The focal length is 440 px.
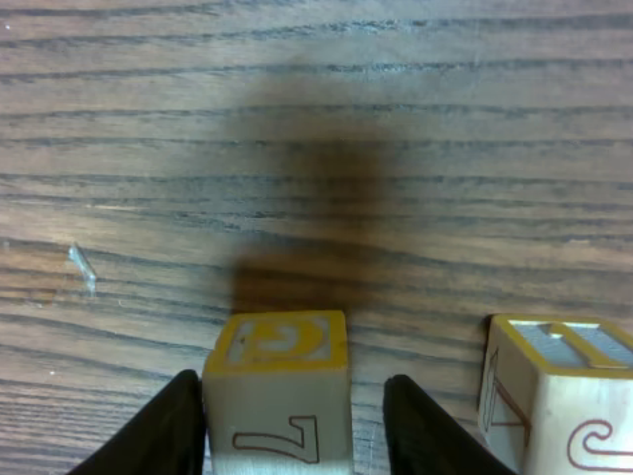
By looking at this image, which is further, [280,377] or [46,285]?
[46,285]

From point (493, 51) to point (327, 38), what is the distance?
0.124 feet

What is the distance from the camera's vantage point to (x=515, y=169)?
104 mm

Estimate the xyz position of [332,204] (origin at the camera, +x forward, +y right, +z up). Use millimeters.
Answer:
(107, 4, 8)

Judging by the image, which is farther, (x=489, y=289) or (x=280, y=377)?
(x=489, y=289)

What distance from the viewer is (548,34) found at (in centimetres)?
9.8

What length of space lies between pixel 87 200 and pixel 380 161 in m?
0.074

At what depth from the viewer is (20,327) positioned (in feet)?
0.380

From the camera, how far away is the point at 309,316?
0.107m

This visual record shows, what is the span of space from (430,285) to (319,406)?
4.5cm

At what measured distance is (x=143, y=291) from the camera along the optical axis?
11.3cm

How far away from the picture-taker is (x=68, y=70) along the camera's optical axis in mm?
101

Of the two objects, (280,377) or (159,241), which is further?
(159,241)

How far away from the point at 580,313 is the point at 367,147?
0.069 metres

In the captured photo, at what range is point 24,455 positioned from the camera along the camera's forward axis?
0.409 feet

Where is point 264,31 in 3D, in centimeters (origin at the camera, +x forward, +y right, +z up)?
(9.9, -1.2, 4.7)

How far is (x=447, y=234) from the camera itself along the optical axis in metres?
0.108

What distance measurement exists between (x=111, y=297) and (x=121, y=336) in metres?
0.011

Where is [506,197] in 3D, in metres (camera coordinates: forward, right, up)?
(0.106, 0.046, 0.010)

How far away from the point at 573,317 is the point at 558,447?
0.125 ft

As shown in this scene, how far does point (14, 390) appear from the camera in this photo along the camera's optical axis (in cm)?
12.0
